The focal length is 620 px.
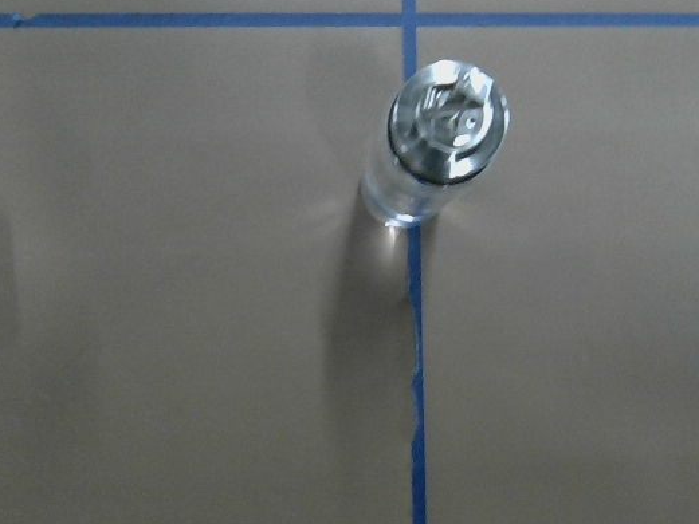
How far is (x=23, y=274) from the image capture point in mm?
419

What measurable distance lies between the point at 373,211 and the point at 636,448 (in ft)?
0.834

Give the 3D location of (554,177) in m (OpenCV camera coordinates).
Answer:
(0.148, -0.061, 0.445)

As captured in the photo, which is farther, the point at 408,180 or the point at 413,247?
the point at 413,247

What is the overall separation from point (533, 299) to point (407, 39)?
0.675 feet

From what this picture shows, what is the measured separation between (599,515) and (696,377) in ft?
0.402

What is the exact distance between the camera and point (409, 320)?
43.4cm

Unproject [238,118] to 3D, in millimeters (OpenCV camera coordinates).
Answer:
(-77, -99, 432)

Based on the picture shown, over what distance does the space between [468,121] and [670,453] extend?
1.025ft

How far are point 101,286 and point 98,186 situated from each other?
0.221 feet

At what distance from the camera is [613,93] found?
44.9cm

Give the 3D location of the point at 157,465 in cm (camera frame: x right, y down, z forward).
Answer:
(-12.9, 13.8, 42.0)

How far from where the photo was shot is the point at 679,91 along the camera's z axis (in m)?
0.453

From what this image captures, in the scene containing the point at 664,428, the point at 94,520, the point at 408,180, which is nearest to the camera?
the point at 408,180

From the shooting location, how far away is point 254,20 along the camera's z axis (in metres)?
0.435

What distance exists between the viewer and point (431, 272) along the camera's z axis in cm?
43.6

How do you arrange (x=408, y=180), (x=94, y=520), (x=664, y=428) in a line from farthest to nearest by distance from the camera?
(x=664, y=428), (x=94, y=520), (x=408, y=180)

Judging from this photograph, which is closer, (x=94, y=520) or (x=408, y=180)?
(x=408, y=180)

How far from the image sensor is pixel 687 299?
0.447 meters

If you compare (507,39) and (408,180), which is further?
(507,39)

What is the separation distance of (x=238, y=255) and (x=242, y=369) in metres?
0.078

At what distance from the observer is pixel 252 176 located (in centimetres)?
43.1

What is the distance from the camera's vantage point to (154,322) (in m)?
0.423
